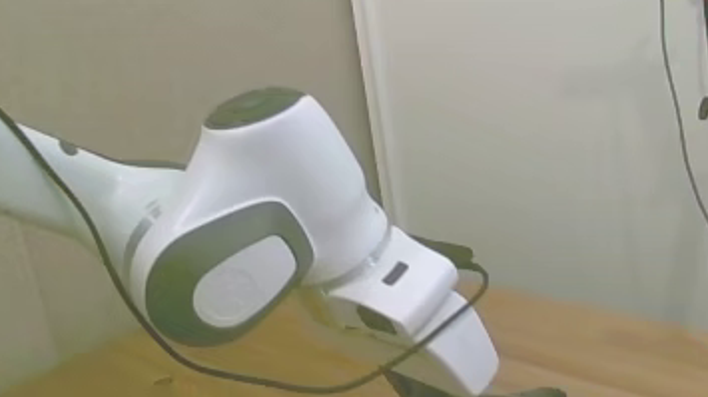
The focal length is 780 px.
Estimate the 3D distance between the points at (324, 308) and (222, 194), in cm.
13.0
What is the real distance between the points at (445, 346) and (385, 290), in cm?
5.8
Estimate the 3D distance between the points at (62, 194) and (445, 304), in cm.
27.8
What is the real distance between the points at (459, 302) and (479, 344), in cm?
3.6
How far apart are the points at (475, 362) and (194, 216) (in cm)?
22.8
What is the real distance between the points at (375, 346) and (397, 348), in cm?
3.2
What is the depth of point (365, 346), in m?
0.643
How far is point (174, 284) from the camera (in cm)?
47.6
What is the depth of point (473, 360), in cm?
56.8
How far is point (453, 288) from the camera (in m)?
0.570
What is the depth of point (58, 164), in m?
0.532
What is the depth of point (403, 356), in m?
0.605
